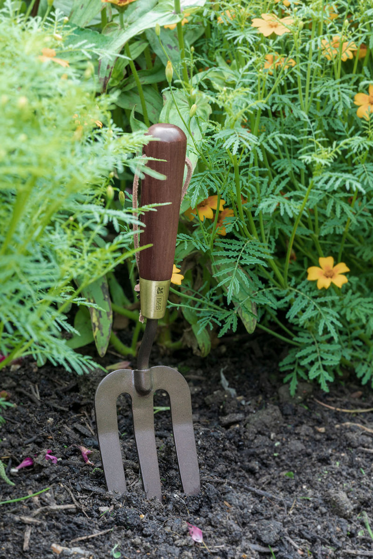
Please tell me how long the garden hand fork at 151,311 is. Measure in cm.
~28.1 cm
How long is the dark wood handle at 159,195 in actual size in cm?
~11.1 cm
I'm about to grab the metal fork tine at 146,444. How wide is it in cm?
~1.4 cm
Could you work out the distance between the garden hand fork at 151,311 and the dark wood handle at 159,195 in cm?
~9.1 cm
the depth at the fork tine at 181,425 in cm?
~61.1 cm
